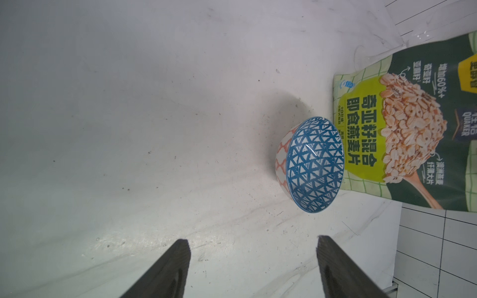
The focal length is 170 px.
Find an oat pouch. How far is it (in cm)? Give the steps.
Position in the image: (405, 104)
Edge pixels: (405, 49), (405, 202)
Size in pixels = 202 − 49 = 153 px
Actual size ≈ 21.1 cm
Distance = focal length × actual size / size in pixels = 170 × 21.1 / 153 = 23.4 cm
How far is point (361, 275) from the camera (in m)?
0.07
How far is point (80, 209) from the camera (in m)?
0.14
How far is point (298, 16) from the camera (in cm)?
26.5
